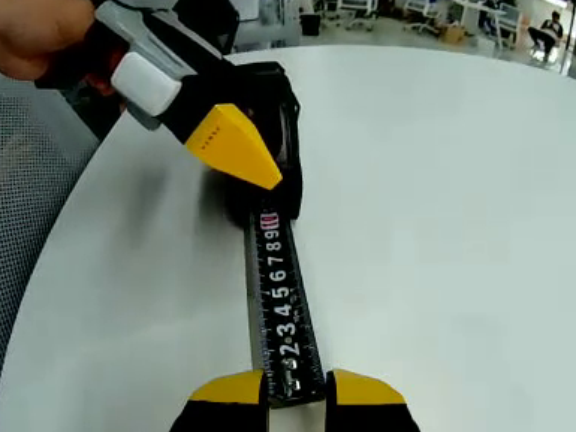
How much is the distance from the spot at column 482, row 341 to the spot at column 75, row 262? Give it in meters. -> 0.249 meters
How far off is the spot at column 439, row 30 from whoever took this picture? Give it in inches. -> 136.3 inches
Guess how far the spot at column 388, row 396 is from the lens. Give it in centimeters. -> 8.3 centimeters
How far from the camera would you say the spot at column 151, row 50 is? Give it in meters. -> 0.129 meters
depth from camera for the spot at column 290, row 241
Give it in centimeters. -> 15.9 centimeters
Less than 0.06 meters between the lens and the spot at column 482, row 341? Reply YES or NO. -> NO
